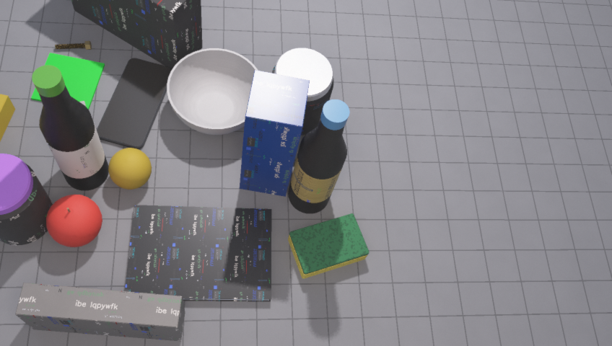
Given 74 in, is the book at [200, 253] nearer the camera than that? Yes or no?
Yes
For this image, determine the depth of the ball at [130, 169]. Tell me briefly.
I'd say 32.5 in.
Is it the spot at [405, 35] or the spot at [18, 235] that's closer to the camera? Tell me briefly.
The nearer one is the spot at [18, 235].
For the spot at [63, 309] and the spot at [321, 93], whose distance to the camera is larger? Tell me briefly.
The more distant is the spot at [321, 93].
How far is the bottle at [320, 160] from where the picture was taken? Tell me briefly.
Estimated at 29.6 in.
